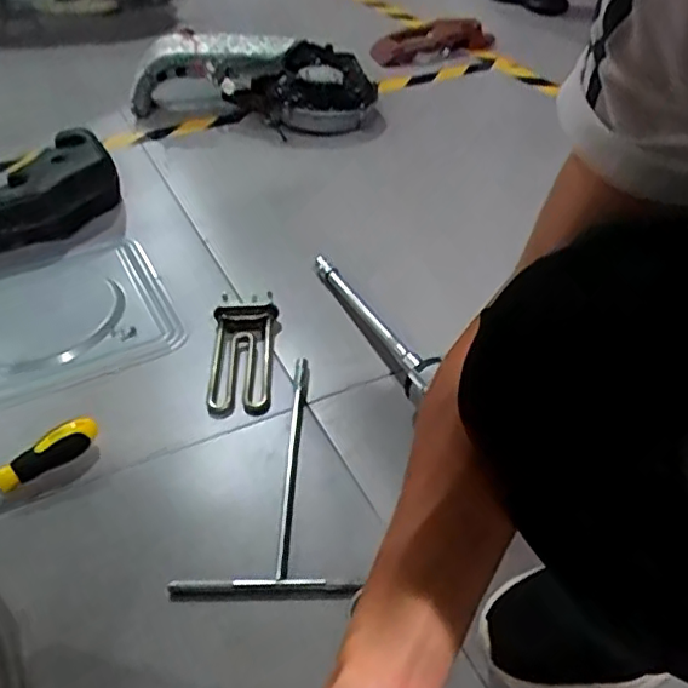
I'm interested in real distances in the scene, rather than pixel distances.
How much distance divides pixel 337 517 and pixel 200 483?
0.586 ft

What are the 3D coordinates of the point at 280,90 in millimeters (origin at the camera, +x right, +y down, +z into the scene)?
(-113, -451, 1269)

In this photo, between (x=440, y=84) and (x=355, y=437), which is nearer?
(x=355, y=437)

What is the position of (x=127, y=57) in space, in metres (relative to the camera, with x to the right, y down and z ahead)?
(-0.474, -0.628, 1.562)

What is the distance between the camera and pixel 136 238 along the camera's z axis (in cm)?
109.4

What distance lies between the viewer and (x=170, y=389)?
0.774 meters

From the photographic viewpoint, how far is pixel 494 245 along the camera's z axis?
4.573ft

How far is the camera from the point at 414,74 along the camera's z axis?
143.7cm

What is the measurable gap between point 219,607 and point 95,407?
0.286 meters

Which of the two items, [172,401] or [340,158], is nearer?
[172,401]

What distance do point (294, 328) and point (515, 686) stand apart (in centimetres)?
46.7

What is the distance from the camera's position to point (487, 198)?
1368mm

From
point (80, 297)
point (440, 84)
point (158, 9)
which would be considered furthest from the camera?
point (158, 9)

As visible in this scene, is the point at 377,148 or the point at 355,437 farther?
the point at 377,148

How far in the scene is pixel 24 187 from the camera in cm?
100.5

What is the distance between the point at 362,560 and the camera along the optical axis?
826mm

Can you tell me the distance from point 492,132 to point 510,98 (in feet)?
0.330

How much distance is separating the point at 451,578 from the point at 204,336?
577 mm

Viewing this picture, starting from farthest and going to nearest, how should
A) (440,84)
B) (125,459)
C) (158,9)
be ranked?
(158,9) → (440,84) → (125,459)

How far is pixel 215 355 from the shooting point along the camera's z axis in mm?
794

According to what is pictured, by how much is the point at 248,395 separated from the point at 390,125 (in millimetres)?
729

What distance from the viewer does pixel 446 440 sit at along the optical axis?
1.219ft

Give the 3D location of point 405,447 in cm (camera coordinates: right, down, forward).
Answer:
(6.2, 10.6, 72.9)
